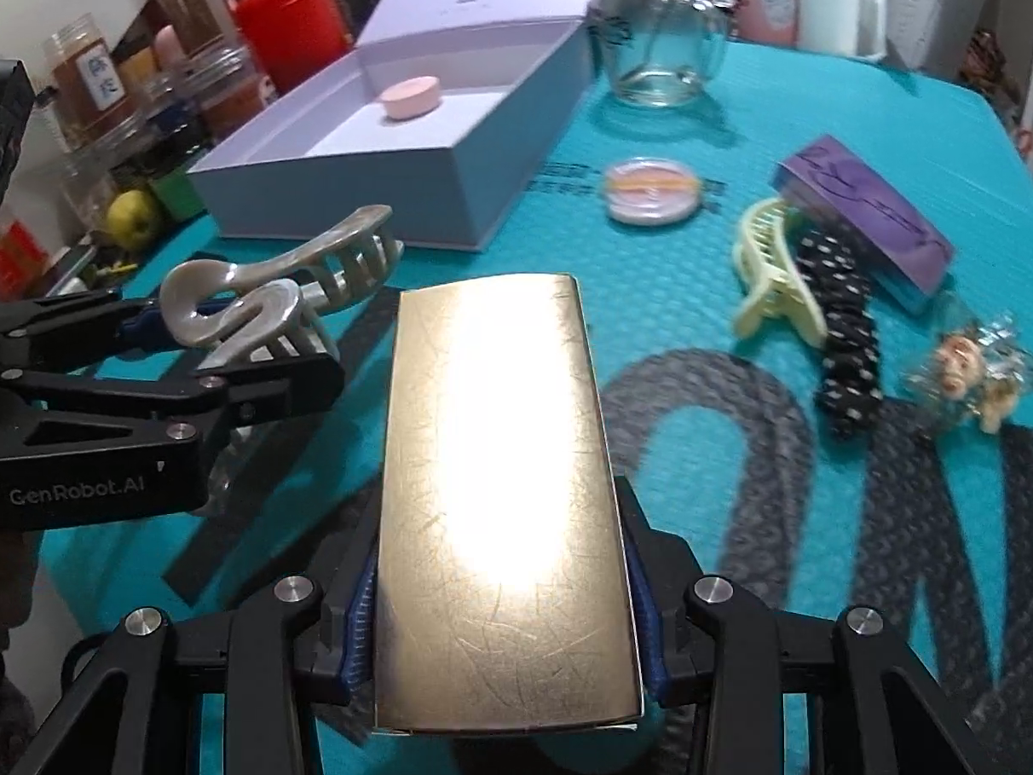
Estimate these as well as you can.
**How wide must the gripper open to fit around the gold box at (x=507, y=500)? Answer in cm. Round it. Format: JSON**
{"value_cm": 4}

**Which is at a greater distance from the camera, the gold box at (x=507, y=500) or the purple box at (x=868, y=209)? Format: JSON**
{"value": "purple box"}

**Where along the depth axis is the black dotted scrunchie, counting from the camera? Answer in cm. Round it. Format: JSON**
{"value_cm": 15}

